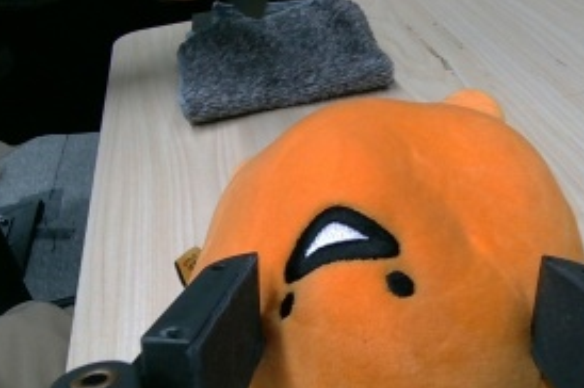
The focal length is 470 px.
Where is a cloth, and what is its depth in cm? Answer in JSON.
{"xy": [299, 56], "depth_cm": 34.6}
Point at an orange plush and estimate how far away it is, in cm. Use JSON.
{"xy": [397, 209], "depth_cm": 9.5}
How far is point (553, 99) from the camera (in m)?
0.319
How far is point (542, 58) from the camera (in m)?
0.358
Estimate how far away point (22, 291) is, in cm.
47.8
